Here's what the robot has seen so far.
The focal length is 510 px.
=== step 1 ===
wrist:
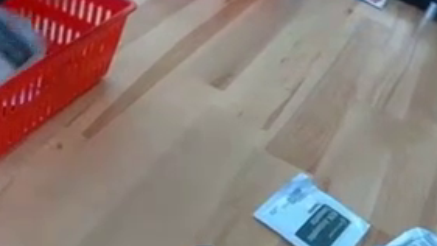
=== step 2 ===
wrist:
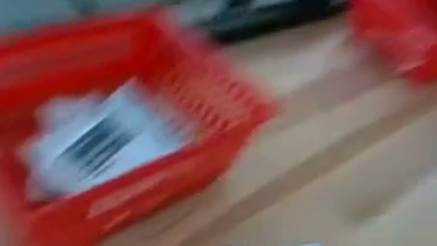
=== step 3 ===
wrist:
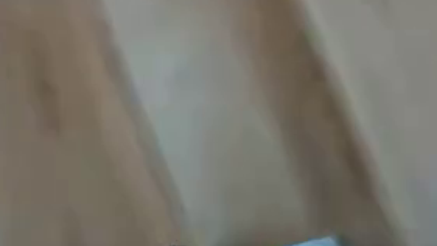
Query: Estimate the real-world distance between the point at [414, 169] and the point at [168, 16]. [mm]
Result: 65 millimetres
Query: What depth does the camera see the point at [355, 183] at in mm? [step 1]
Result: 345 millimetres
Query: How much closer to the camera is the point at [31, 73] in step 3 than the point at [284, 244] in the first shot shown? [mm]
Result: 169 millimetres
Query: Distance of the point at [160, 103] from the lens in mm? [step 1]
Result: 368 millimetres
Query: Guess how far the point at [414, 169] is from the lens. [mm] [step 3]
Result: 109 millimetres
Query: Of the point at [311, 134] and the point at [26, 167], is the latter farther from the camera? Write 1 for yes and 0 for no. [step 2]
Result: 0
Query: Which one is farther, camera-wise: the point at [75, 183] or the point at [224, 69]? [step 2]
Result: the point at [224, 69]
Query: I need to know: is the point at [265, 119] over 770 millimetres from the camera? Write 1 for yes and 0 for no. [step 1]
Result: 0
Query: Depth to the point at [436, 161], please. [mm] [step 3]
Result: 109 millimetres
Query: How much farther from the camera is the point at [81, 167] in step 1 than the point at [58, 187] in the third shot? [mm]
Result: 188 millimetres
